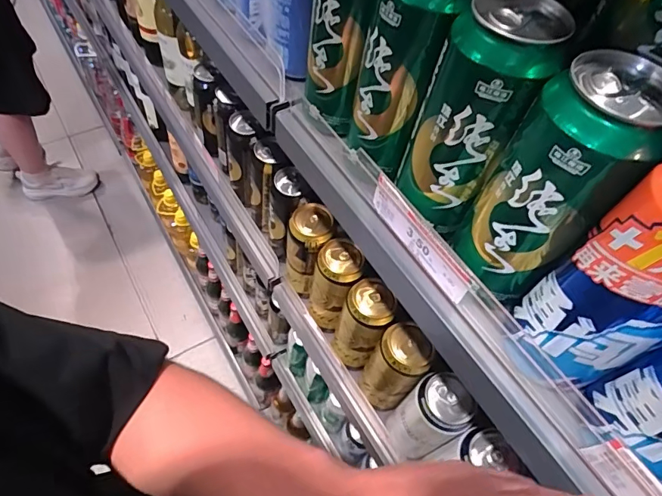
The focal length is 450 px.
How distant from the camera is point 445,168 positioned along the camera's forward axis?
0.968ft

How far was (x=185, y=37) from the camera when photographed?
0.746 m

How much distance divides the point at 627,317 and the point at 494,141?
11.9 centimetres

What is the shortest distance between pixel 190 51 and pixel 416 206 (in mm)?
643

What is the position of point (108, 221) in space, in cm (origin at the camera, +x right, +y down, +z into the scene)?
(-100.6, -12.1, 199.1)

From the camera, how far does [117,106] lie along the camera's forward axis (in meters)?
1.813

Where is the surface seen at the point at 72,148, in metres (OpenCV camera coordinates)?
(-1.265, -0.486, 2.143)

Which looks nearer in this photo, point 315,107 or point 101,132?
point 315,107

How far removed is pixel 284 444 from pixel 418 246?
166mm

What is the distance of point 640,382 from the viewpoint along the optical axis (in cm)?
24.7

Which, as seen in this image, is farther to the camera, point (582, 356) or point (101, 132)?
point (101, 132)

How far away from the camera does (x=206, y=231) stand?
1264mm

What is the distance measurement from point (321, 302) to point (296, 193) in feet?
0.516

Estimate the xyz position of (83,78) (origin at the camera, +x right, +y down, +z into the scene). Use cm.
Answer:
(-123.4, -84.6, 219.0)

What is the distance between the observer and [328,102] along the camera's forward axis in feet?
1.310

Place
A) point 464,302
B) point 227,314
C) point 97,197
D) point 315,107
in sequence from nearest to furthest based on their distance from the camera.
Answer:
point 464,302 < point 315,107 < point 227,314 < point 97,197

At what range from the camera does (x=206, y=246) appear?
1.243m

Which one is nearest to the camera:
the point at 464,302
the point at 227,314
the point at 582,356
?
the point at 582,356

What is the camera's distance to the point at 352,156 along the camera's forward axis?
0.375 m

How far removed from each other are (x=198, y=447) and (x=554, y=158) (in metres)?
0.264

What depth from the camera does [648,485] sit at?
9.75 inches

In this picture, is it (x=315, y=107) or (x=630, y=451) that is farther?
(x=315, y=107)

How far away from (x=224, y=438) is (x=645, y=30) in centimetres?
33.5
